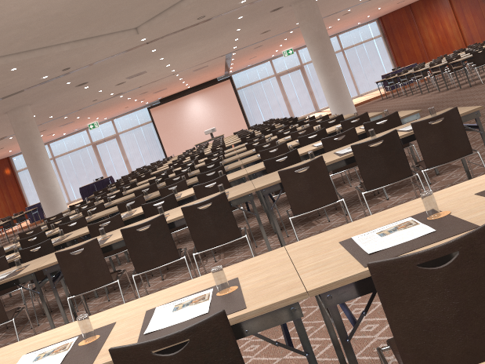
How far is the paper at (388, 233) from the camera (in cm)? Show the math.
Edge pixels: (352, 238), (435, 230)
Actual size ≈ 35.9 cm
Size in pixels = √((435 - 352)² + (238 - 230)²) = 83 px
Focal length ≈ 690 px
Distance from the camera = focal length · actual size / size in pixels = 690 · 35.9 / 83 = 298.4 cm
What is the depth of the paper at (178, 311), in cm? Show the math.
Edge pixels: (144, 332), (213, 289)
Actual size ≈ 35.4 cm
Size in pixels = √((213 - 144)² + (332 - 289)²) = 81 px
Distance from the camera = focal length · actual size / size in pixels = 690 · 35.4 / 81 = 301.6 cm
